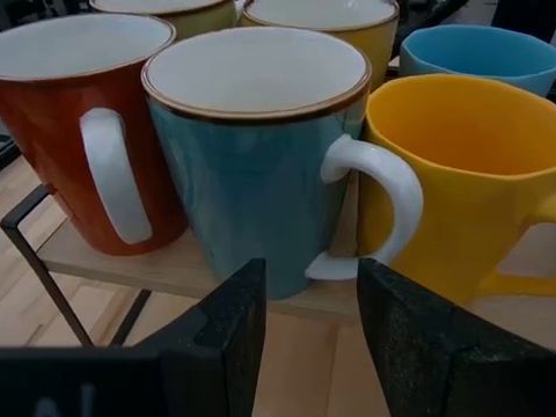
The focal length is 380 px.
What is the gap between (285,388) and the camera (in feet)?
1.005

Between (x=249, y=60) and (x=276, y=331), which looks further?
(x=276, y=331)

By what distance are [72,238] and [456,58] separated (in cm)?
27.7

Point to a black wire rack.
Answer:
(36, 238)

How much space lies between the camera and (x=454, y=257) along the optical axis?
0.514ft

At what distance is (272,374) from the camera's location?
0.315 metres

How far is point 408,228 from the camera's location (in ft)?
0.432

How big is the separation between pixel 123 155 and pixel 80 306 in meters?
0.284

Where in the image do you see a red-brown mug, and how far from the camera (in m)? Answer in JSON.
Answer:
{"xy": [82, 127], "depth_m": 0.152}

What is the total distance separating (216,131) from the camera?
5.04 inches

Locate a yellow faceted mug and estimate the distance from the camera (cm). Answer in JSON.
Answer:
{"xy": [465, 185], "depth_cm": 13.1}

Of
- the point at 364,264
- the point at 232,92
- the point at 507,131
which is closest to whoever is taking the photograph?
the point at 364,264

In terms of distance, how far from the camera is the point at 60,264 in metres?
0.230

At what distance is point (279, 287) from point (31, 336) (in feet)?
0.932

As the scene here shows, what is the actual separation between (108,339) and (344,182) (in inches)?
11.31

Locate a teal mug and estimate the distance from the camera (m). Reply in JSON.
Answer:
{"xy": [256, 151], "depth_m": 0.133}

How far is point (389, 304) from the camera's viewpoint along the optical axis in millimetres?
80

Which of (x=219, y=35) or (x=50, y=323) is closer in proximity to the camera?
(x=219, y=35)

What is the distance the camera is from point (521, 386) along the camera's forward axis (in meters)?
0.044

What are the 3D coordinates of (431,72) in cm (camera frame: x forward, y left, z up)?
(20.0, -8.3, 7.3)

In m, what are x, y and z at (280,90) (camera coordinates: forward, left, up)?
(0.144, -0.001, 0.045)
